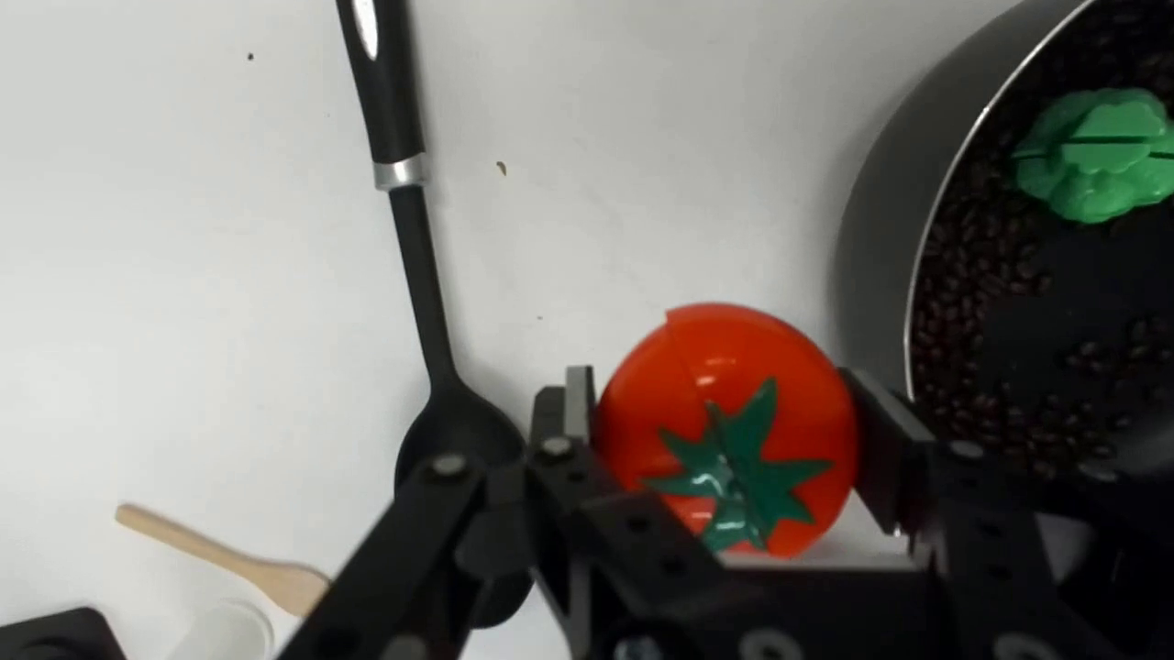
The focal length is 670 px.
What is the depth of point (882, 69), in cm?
30.0
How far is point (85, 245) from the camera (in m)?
0.340
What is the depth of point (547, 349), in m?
0.340
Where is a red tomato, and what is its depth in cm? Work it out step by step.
Pixel: (734, 385)
Endpoints: (630, 352), (844, 502)
Span in the image = √((844 − 630)² + (502 − 352)²) = 261 px
Real span ≈ 5.5 cm
Distance = focal length × real span / span in the image = 670 × 5.5 / 261 = 14.1 cm
